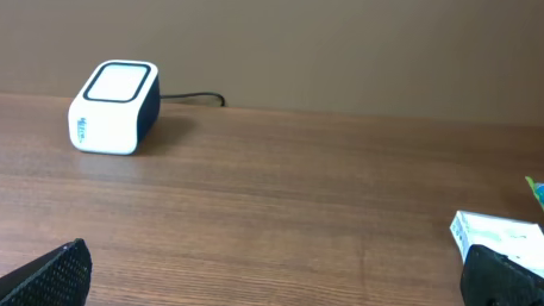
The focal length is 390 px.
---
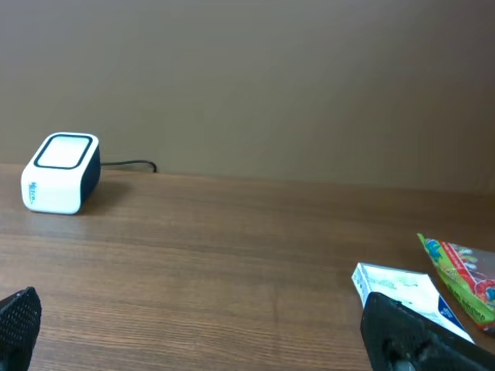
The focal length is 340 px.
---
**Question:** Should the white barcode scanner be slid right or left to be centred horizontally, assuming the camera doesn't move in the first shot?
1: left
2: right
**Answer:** 2: right

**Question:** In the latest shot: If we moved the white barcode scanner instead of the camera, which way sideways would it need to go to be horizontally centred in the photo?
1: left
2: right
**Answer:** 2: right

